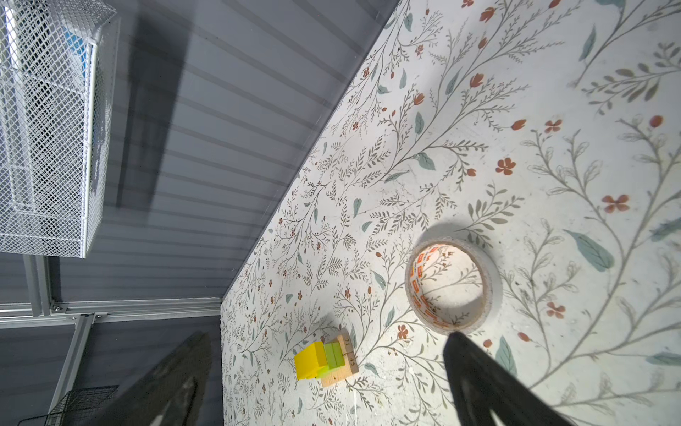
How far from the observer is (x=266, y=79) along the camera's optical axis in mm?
450

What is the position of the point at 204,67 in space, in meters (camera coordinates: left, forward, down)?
(0.210, 0.406, -0.223)

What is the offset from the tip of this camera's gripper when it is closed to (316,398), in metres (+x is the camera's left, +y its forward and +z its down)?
(0.019, 0.303, 0.247)

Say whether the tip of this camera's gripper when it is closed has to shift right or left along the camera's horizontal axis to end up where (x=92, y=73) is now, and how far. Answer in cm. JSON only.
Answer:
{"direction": "left", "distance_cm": 26.0}

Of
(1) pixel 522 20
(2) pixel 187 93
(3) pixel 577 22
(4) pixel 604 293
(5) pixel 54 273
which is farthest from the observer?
(5) pixel 54 273

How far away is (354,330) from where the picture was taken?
35.8cm

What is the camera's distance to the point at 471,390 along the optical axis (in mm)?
81

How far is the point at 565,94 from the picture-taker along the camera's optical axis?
21.1 cm

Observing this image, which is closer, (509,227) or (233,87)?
(509,227)

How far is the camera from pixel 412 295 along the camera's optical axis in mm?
269

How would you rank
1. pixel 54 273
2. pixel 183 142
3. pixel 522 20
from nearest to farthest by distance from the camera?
pixel 522 20
pixel 183 142
pixel 54 273

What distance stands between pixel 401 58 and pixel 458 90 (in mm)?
125

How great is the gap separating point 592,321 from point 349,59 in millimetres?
487

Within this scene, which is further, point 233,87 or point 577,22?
point 233,87

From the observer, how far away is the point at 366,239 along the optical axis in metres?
0.371

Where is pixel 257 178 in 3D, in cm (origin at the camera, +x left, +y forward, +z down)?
(18.0, 60.5, -6.9)

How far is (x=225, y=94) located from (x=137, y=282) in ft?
2.101

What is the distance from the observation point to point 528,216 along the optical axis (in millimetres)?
217

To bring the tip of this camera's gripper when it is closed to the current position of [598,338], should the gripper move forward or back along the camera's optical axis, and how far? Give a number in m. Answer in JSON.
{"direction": "forward", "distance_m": 0.079}

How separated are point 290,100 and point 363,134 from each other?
179 mm

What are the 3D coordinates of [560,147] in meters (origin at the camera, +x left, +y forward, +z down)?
(-0.203, 0.207, -0.050)

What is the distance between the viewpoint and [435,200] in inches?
11.44

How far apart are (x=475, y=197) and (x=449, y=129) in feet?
0.287

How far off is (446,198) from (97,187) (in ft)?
1.783

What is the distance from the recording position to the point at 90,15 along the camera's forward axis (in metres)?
0.268

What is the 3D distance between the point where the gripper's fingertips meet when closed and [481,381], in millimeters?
53
